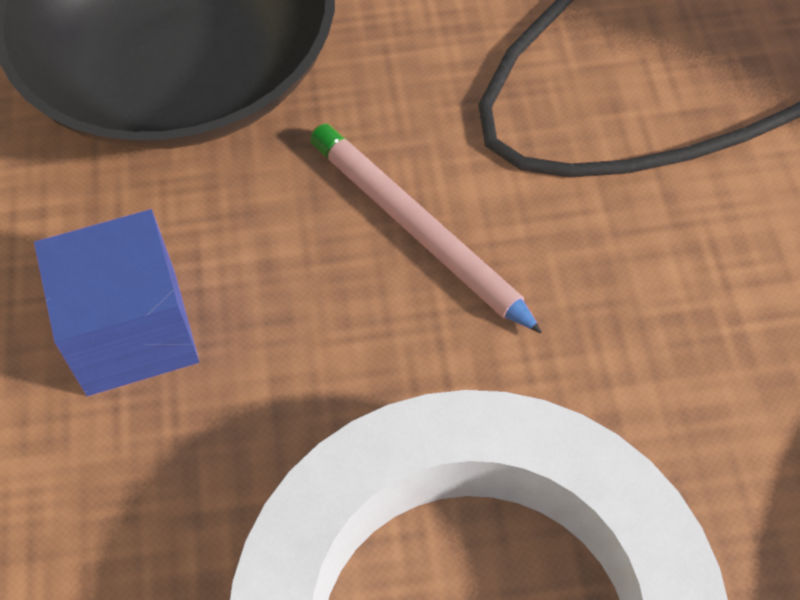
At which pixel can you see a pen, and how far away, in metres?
(423,227), 0.336 metres

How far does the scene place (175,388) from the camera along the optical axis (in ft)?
1.051

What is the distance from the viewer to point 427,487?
29.2 cm

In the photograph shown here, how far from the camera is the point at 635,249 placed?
340mm

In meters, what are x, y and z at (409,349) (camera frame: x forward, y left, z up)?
(0.325, -0.003, -0.014)

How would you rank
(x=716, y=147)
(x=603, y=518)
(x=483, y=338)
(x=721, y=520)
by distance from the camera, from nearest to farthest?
(x=603, y=518) → (x=721, y=520) → (x=483, y=338) → (x=716, y=147)

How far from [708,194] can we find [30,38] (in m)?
0.215

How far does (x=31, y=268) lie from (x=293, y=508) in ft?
0.395

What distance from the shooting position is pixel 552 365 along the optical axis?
1.054ft

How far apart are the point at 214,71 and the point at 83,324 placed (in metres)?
0.113

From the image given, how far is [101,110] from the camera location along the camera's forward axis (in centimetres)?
36.3

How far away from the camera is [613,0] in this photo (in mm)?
389

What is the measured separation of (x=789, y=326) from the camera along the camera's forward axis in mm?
326

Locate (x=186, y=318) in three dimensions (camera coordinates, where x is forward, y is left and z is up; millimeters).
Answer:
(324, 60, -5)

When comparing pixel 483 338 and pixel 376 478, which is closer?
pixel 376 478

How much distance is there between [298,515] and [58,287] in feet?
0.288

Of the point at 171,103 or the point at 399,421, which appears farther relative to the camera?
the point at 171,103

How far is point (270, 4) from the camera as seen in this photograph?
381mm
